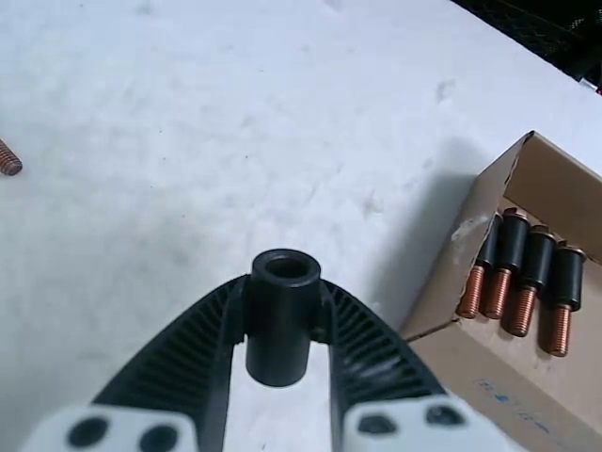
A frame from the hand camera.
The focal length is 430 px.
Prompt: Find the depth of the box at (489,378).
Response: 19.1 centimetres

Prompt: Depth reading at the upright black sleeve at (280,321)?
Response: 12.1 centimetres

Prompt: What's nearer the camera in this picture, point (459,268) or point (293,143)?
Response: point (459,268)

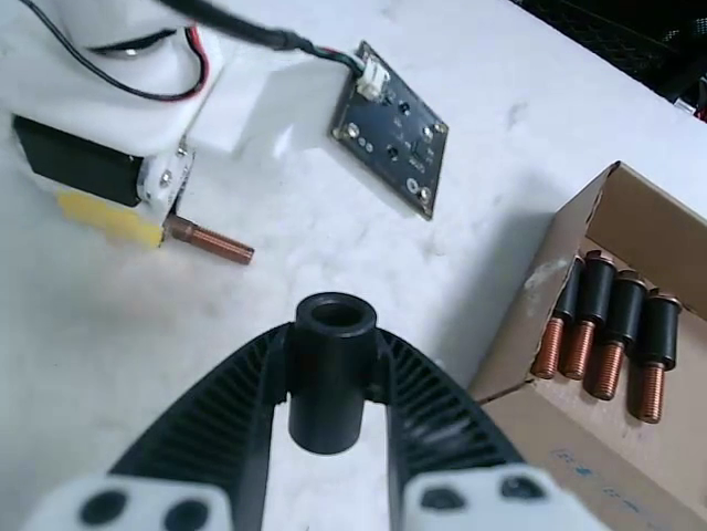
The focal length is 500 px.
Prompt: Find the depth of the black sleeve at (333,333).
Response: 11.4 centimetres

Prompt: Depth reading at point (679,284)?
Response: 28.4 centimetres

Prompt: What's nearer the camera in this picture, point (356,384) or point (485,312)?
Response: point (356,384)

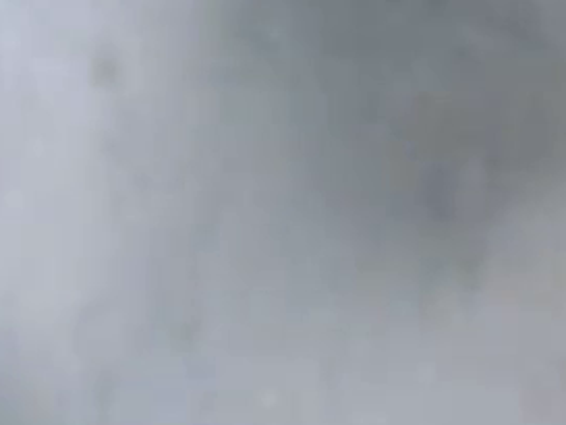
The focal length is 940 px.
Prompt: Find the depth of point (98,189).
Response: 17.0 centimetres

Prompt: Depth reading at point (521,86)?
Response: 17.9 centimetres

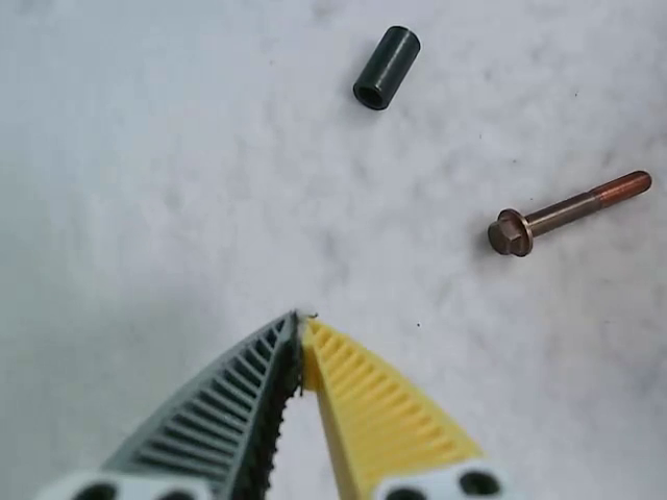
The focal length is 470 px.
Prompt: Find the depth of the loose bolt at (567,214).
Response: 17.8 centimetres

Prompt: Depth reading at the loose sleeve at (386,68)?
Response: 19.0 centimetres

